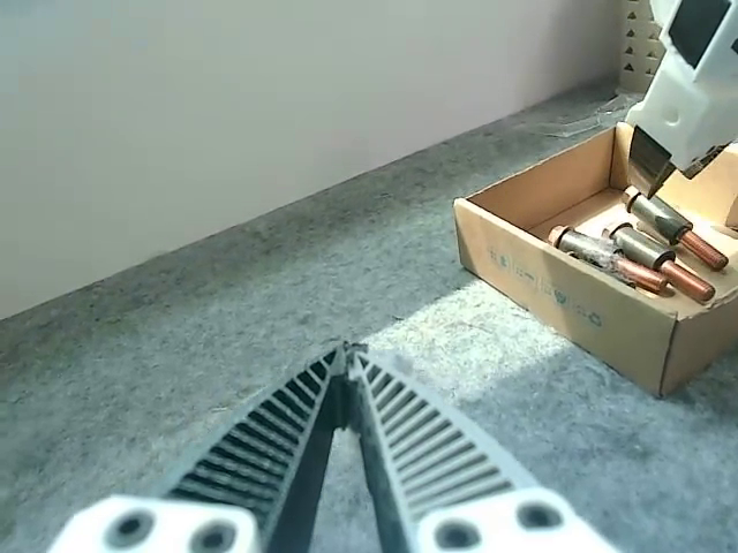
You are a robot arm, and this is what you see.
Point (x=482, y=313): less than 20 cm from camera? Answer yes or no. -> No
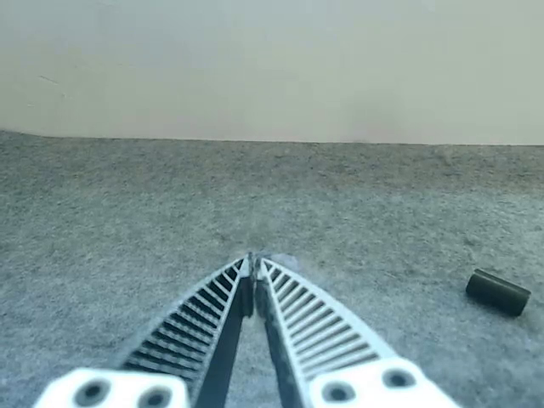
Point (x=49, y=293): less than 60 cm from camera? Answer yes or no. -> Yes
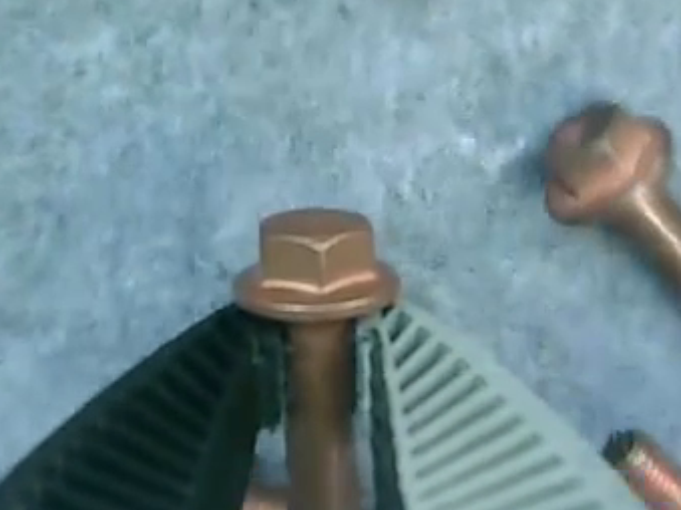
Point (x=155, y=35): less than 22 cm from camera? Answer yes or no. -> Yes
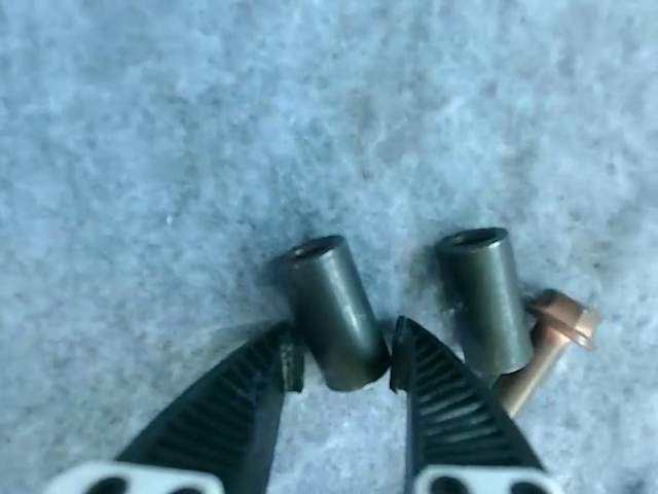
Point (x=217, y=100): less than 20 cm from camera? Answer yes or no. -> Yes
